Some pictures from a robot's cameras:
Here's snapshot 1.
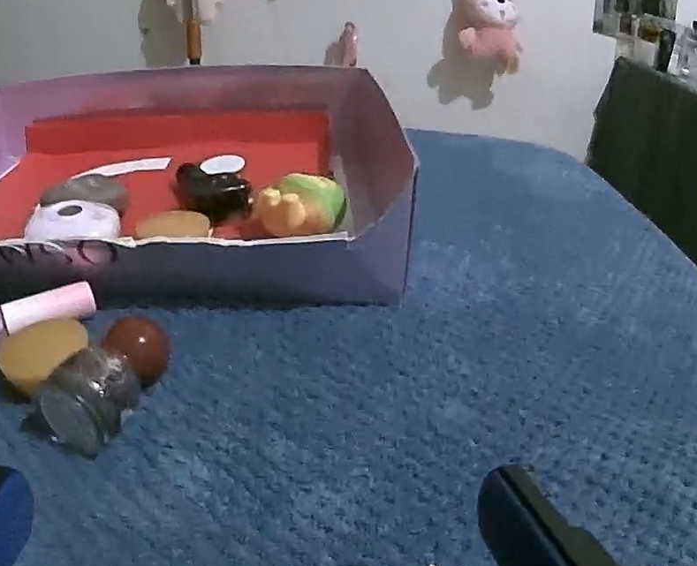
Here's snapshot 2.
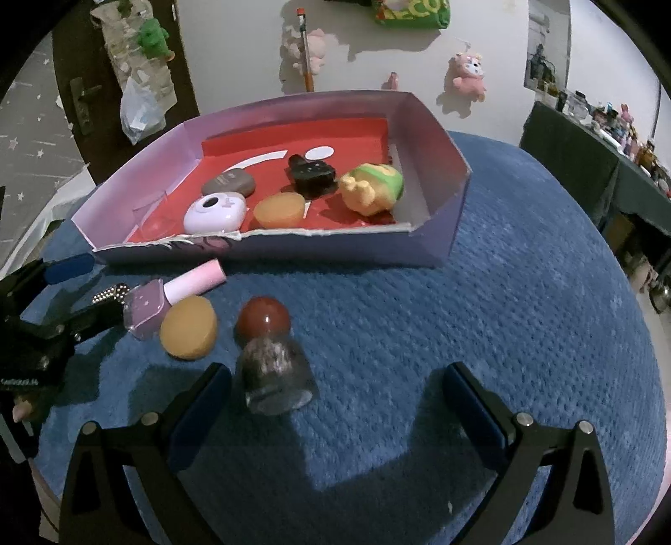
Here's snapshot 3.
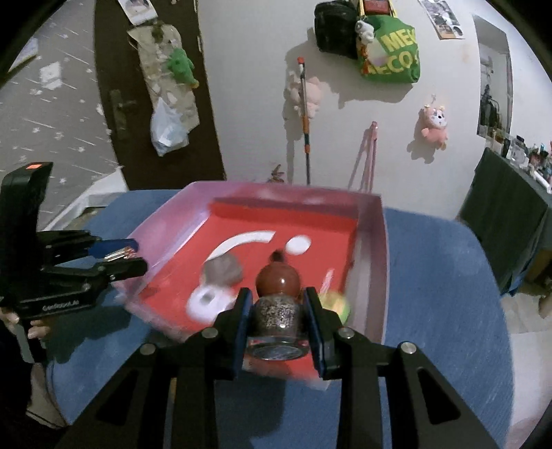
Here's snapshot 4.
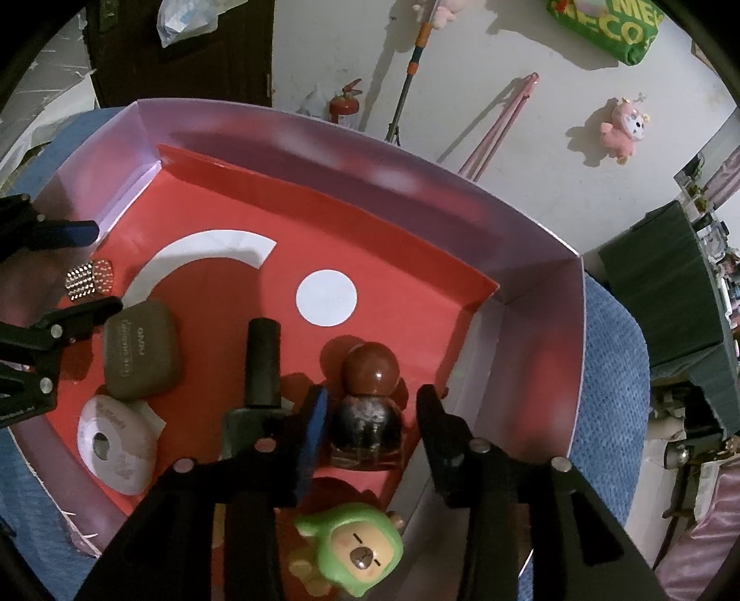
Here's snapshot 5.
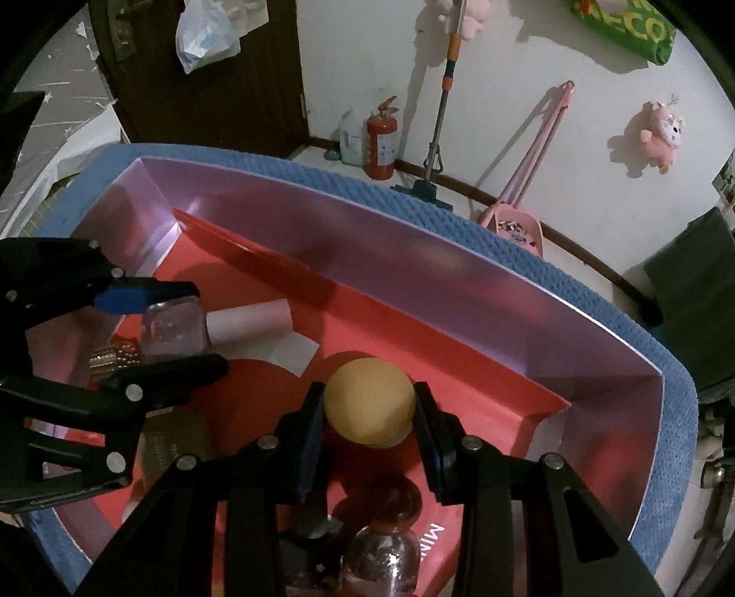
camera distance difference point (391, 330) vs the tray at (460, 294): 0.028 m
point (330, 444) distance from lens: 0.123 m
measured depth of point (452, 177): 1.116 m
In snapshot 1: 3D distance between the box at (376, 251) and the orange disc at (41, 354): 0.142 m
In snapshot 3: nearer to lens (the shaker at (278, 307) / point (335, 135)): The shaker at (278, 307)
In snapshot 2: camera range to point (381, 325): 0.133 m
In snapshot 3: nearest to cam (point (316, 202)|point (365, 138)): Point (316, 202)
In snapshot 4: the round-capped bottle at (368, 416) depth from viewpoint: 0.106 m
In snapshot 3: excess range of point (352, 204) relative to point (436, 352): 0.128 m
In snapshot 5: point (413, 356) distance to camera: 0.134 m
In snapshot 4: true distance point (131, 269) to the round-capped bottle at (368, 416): 0.174 m
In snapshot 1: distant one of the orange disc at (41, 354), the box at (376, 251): The box
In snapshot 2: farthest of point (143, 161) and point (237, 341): Point (143, 161)
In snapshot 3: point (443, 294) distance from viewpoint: 0.203 m
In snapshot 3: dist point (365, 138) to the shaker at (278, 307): 1.268 m
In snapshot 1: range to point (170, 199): 0.334 m
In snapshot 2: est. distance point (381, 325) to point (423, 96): 1.320 m
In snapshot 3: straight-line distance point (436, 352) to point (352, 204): 0.221 m
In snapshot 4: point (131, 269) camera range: 0.134 m
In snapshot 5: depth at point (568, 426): 0.116 m
